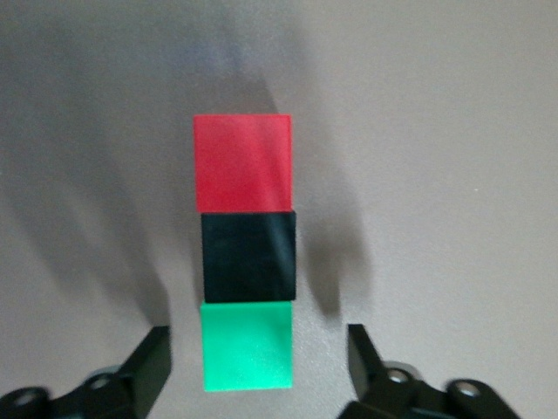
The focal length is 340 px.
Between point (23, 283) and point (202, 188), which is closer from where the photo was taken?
point (202, 188)

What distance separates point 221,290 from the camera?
0.427ft

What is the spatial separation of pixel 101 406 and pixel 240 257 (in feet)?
0.203

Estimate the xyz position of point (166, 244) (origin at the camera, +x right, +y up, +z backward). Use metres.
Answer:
(-0.054, -0.016, -0.157)

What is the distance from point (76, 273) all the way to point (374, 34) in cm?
17.6

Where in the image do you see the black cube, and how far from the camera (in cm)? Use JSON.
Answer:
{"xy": [248, 257], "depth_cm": 12.9}

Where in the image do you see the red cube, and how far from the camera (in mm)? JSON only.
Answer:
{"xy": [243, 162], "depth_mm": 122}

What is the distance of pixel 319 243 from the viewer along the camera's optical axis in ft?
0.532

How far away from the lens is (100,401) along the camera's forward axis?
0.097 m

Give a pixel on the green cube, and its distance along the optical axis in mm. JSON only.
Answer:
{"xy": [248, 346], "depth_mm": 132}

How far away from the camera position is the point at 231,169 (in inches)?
4.82

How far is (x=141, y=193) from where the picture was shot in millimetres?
154

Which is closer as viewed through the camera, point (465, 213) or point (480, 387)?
point (480, 387)

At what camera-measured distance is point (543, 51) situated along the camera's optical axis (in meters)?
0.158

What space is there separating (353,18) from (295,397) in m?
0.183

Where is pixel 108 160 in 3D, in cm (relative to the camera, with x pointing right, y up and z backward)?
(-7.8, 2.3, -15.2)

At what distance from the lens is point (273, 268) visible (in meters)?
0.130

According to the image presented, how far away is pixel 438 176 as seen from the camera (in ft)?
0.531

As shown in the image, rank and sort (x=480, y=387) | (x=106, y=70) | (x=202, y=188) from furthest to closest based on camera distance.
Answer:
1. (x=106, y=70)
2. (x=202, y=188)
3. (x=480, y=387)
